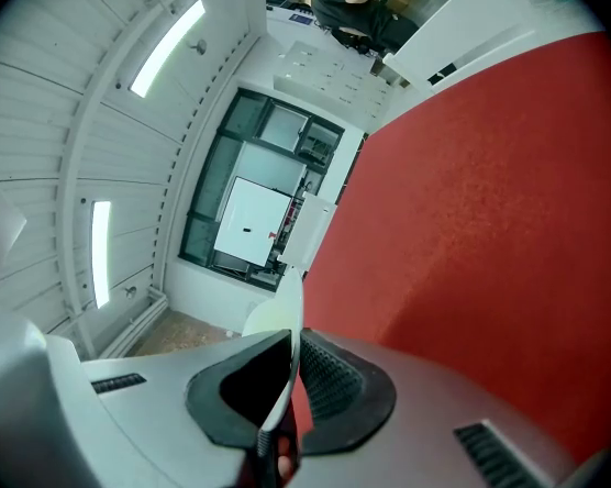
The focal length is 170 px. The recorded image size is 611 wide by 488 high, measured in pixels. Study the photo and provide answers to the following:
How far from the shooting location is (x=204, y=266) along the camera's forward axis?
299.1 cm

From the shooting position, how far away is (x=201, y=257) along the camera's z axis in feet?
9.81

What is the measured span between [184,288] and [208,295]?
1.762ft

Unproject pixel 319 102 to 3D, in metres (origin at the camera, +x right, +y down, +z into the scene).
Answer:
(0.238, -2.281, 2.253)

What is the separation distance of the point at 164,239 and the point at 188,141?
174.0cm

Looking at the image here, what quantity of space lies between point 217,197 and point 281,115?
74.78 inches

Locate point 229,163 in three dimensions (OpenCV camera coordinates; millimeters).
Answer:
(-1369, -1483, 2704)

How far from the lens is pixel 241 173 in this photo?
274.0 centimetres

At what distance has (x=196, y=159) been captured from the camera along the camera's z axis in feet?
7.78

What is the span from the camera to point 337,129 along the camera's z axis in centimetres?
270.5

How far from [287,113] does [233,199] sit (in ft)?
6.27

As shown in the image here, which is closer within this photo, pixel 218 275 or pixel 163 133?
pixel 163 133

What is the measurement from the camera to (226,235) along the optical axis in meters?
2.30

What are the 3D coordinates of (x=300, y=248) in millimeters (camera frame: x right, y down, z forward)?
(-22, 22, 739)

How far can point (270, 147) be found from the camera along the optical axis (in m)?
2.68

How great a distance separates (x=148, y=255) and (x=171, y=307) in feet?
4.14

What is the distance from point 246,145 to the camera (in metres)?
2.65

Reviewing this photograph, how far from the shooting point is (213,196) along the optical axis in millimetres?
2781

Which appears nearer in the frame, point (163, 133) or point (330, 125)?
point (163, 133)

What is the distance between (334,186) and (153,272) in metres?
3.75

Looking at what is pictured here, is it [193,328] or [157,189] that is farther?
[193,328]
